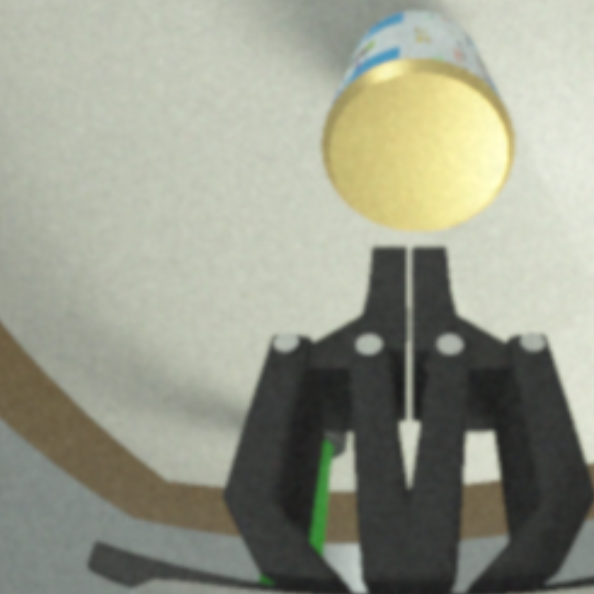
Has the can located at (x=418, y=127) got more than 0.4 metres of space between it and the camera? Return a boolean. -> false
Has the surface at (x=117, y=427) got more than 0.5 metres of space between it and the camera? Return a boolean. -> true
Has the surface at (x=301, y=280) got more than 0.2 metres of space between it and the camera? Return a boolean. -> true
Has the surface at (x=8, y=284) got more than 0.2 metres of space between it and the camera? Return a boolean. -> true
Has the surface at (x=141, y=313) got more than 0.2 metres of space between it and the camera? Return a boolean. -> true
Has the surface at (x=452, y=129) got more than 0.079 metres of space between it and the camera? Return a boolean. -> true
